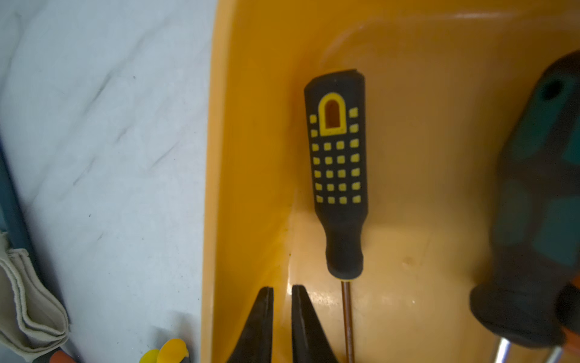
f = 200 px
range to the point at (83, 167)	18.2 centimetres
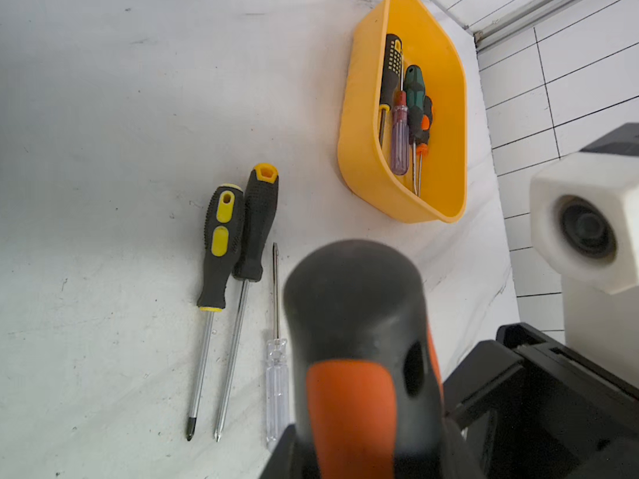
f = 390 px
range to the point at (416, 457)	7.0 centimetres
